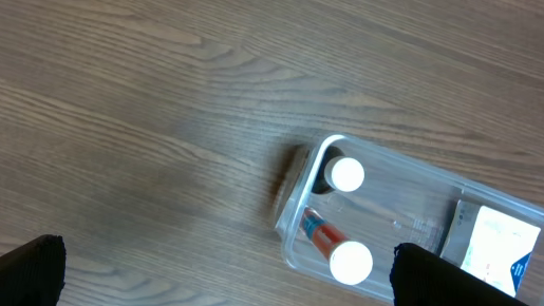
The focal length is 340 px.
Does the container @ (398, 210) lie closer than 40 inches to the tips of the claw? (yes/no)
yes
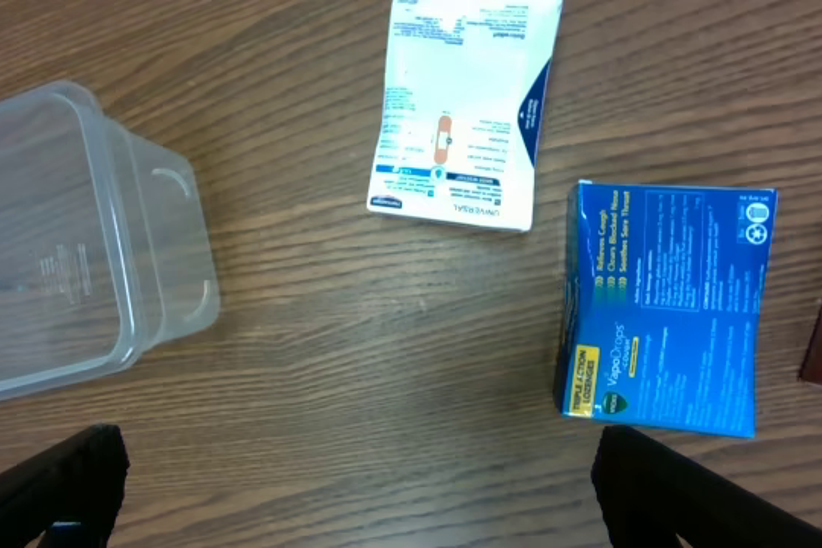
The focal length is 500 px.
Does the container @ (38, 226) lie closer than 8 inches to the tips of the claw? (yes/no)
no
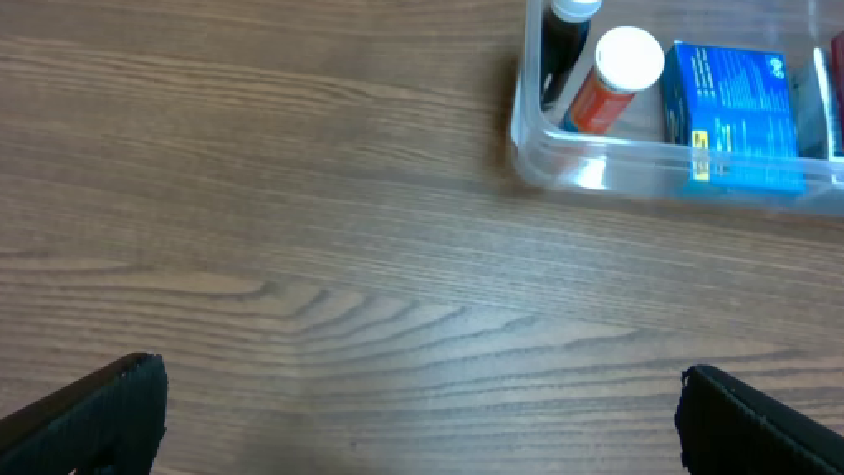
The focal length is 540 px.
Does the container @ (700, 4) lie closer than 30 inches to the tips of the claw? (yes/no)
yes
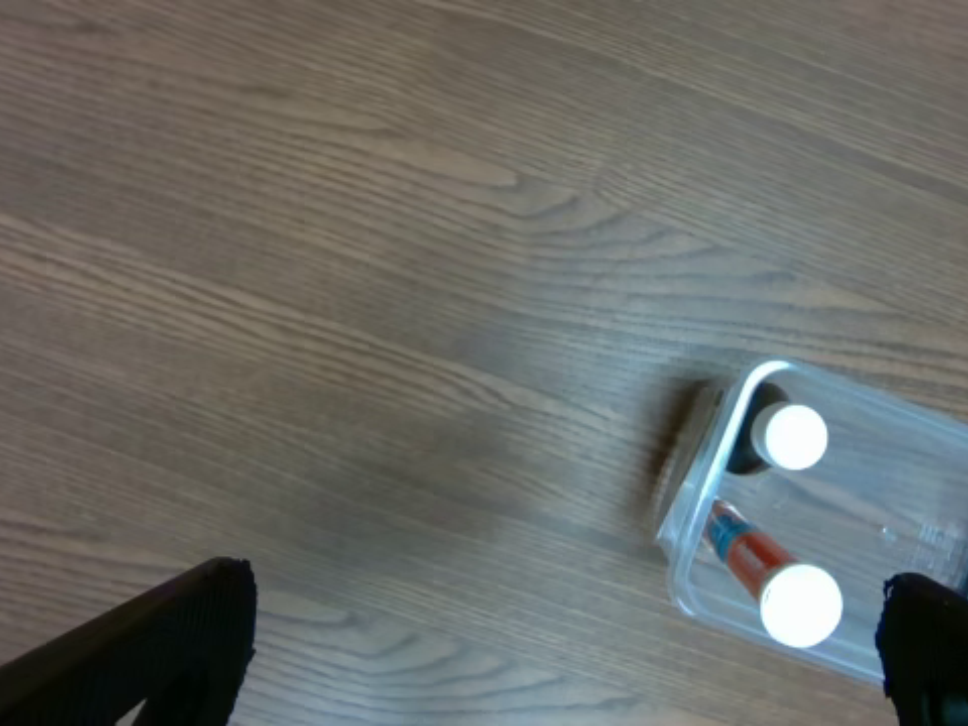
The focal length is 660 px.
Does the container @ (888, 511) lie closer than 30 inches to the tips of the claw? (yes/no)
yes
